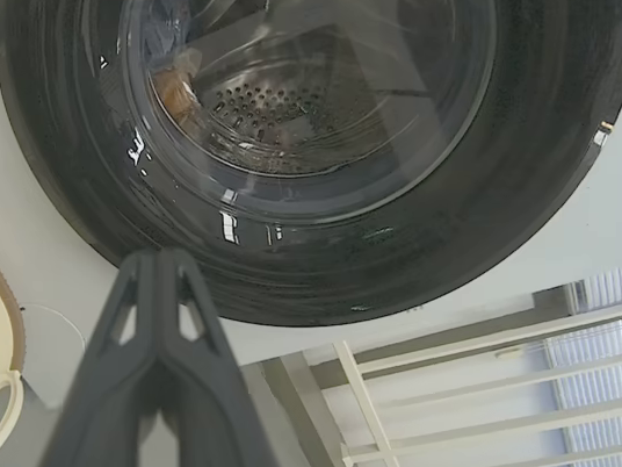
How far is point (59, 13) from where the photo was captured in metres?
0.371

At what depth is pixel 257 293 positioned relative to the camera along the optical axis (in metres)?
0.502

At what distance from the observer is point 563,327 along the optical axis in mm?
1463

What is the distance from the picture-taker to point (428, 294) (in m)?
0.514

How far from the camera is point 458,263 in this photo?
499 mm

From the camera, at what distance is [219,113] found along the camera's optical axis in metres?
0.479

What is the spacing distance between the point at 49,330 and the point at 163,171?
0.791 feet

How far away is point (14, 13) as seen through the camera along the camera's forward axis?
1.185ft

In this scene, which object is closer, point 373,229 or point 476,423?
point 373,229

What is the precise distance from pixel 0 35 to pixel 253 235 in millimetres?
264

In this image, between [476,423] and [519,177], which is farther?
[476,423]

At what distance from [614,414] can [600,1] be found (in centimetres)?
140.7

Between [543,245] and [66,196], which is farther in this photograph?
[543,245]

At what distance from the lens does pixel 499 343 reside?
1487 mm

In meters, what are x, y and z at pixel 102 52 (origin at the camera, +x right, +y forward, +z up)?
(-0.159, 0.405, 0.140)

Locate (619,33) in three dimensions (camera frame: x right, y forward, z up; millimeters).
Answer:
(200, 406, 133)

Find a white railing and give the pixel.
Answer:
[500,411]

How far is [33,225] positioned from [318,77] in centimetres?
29.6
